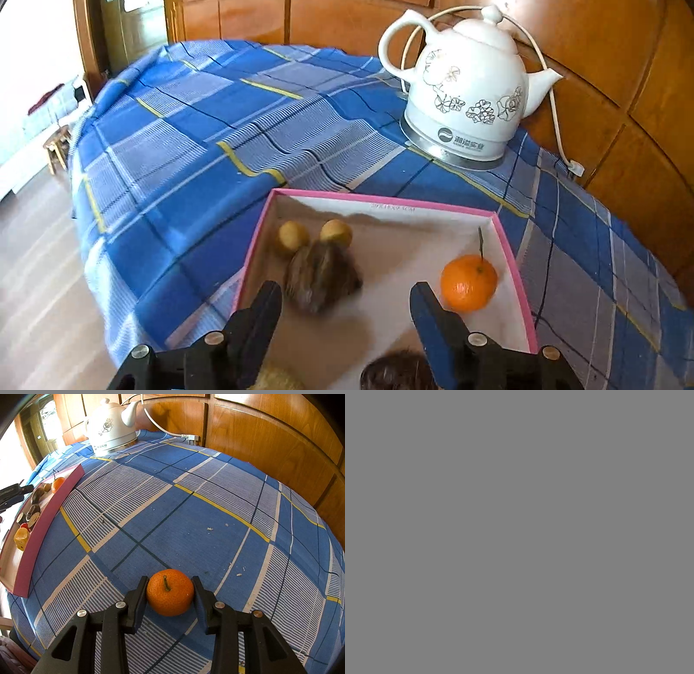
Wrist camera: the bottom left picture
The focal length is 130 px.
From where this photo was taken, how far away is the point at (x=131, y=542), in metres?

0.145

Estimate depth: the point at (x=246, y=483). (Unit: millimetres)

203

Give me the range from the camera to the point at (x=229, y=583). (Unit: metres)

0.122

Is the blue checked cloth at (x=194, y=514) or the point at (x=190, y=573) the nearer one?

point at (x=190, y=573)

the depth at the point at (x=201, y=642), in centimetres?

9.3

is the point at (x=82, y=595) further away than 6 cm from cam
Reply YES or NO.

YES

